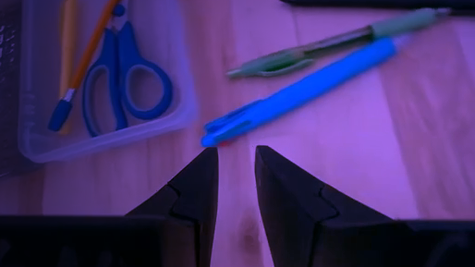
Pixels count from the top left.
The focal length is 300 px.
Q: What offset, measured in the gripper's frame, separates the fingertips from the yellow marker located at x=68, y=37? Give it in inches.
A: Move 5.4 inches left, 1.0 inches up and 6.8 inches forward.
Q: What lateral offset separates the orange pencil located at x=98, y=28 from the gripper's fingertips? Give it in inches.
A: About 4.2 inches left.
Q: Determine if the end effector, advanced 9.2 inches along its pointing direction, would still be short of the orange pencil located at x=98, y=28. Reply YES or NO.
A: NO.
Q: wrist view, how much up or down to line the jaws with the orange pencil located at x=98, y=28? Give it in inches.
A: You need 1.3 inches up.
